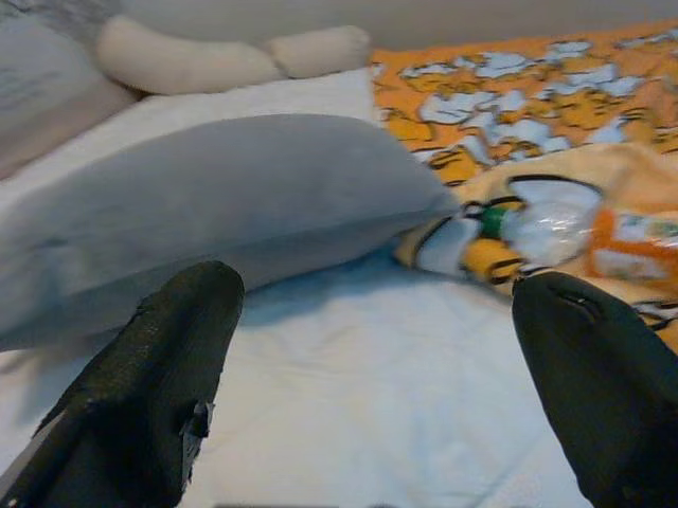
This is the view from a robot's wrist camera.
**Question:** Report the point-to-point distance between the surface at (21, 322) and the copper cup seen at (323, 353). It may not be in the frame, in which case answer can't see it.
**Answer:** can't see it

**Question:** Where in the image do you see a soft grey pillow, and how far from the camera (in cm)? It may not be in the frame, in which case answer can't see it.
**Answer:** (213, 202), 35.1 centimeters

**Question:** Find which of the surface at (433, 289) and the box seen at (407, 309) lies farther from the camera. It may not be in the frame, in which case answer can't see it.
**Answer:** can't see it

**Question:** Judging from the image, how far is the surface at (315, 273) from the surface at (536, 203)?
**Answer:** about 22.5 centimeters

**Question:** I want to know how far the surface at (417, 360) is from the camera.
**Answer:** about 35.8 centimeters

